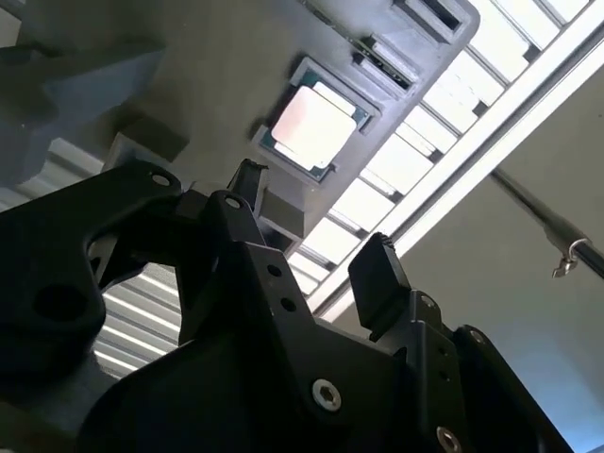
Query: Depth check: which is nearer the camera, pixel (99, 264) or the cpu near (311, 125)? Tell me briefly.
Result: That would be pixel (99, 264).
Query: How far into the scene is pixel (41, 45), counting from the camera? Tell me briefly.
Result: It's about 21.7 centimeters away.
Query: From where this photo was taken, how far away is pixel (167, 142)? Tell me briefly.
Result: Somewhere near 23.3 centimeters.
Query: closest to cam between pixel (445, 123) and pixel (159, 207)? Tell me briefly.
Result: Pixel (159, 207), it seems.
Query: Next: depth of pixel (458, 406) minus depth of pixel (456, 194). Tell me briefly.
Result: Approximately -19.7 centimeters.
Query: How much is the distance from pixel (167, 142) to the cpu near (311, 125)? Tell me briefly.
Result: Best guess: 9.1 centimeters.
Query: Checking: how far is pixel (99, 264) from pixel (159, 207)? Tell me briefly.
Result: About 2.0 centimeters, straight-line.
